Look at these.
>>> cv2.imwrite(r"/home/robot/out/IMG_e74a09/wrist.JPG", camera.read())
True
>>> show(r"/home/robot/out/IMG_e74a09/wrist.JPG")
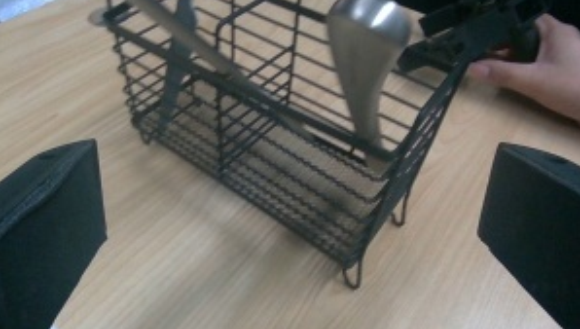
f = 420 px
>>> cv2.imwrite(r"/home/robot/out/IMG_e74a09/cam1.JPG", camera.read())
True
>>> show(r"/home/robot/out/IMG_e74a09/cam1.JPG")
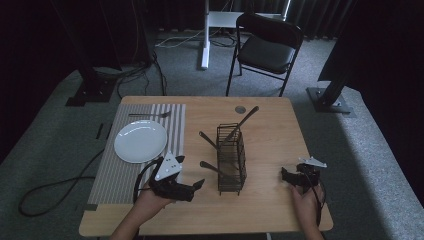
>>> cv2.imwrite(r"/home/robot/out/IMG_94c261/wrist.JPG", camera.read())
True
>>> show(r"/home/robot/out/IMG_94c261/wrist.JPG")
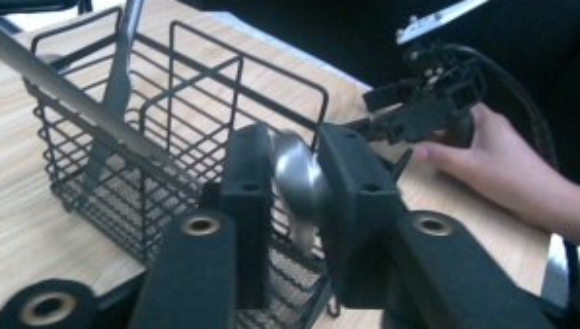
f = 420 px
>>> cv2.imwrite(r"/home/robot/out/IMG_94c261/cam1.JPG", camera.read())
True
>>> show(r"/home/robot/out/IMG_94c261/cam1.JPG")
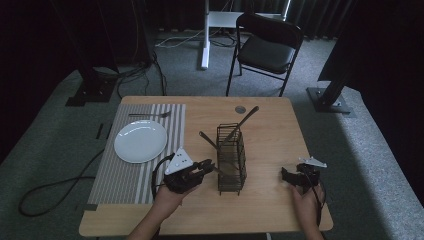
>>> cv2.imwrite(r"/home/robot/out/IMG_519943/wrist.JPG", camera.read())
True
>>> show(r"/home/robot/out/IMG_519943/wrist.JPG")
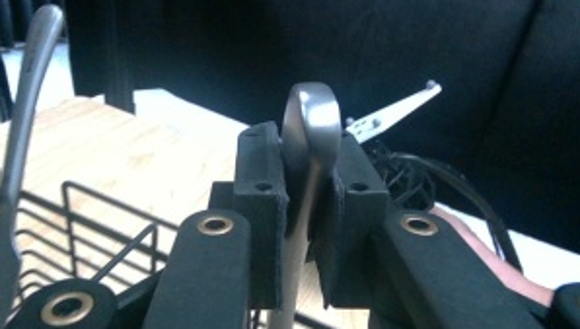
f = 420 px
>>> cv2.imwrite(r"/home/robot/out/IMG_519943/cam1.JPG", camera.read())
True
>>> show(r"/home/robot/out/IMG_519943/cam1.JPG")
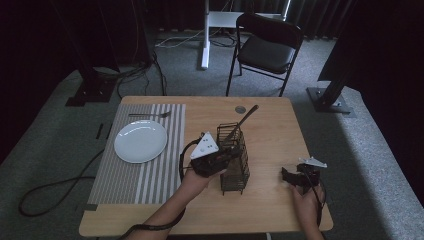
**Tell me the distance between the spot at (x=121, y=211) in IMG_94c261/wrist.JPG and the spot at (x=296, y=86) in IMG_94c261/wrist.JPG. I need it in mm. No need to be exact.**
272

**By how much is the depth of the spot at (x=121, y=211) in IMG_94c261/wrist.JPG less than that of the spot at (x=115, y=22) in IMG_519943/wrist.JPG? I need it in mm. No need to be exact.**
1012

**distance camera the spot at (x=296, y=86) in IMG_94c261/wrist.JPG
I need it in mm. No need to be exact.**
513

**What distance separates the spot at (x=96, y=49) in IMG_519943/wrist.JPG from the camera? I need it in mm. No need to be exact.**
1370

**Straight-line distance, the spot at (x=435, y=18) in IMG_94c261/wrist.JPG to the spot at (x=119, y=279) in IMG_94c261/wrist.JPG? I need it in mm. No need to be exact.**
320

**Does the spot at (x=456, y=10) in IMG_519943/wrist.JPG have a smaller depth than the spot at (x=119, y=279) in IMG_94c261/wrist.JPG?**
No.

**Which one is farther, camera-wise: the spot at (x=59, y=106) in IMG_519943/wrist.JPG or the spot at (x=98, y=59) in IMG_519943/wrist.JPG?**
spot at (x=98, y=59) in IMG_519943/wrist.JPG

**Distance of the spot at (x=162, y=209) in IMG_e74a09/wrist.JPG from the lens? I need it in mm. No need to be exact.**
306

